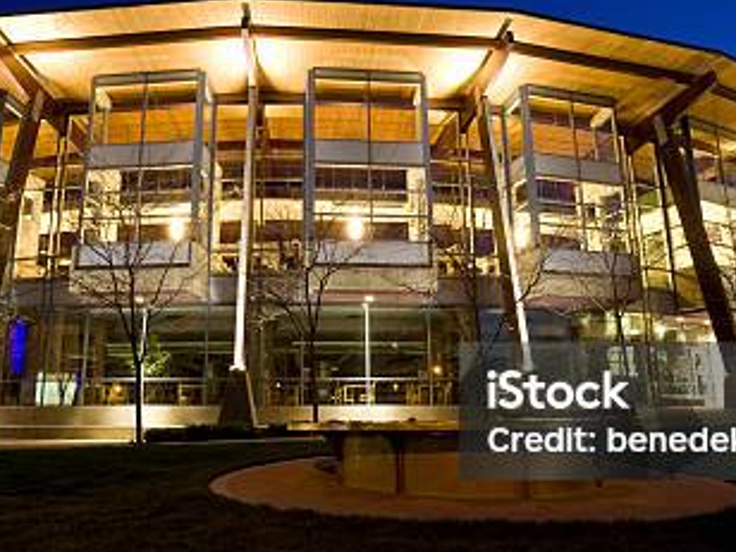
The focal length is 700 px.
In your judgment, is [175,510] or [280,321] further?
[280,321]

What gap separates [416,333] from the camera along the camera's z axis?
32921 millimetres

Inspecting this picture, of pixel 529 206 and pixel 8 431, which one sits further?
pixel 529 206

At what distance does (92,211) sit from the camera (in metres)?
32.0

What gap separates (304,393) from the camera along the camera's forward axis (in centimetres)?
3197

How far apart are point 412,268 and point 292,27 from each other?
487 inches

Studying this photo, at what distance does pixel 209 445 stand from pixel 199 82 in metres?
20.0

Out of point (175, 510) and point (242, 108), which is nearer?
point (175, 510)

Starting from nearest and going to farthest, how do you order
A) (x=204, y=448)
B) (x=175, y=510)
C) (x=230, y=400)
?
(x=175, y=510) → (x=204, y=448) → (x=230, y=400)

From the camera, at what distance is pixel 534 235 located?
3291cm

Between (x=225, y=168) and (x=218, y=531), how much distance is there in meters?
30.7

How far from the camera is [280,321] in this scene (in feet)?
106

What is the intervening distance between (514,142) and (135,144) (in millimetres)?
20061

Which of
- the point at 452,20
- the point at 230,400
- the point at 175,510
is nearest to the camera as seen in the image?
the point at 175,510

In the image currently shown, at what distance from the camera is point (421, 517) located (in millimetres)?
8042

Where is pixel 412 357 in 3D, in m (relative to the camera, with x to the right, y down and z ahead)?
(1.99, 3.73, 32.70)

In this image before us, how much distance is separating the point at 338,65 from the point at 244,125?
6241 millimetres

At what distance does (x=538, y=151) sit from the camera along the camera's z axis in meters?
37.4

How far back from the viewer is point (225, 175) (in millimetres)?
36052

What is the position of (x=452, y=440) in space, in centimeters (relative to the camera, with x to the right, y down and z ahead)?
(116, 228, 988)

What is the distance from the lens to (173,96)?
113 feet

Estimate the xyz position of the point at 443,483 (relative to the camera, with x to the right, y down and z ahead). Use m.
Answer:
(1.05, 2.96, 10.16)

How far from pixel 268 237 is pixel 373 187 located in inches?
234
